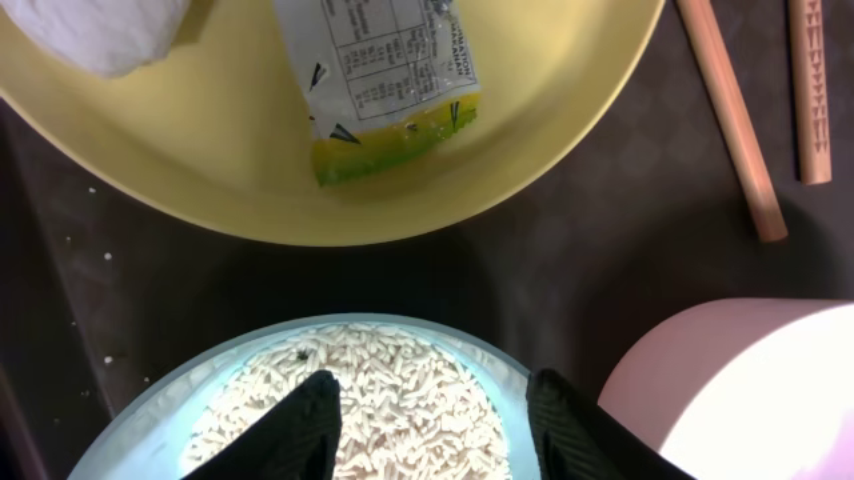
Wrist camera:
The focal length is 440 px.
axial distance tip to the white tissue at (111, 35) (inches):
1.7
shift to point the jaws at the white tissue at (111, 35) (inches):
left: 2.9, up: 2.8
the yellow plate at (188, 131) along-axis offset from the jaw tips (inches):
1.9
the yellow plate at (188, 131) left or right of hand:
left
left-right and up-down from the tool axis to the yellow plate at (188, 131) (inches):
left: 2.6, up: 1.9
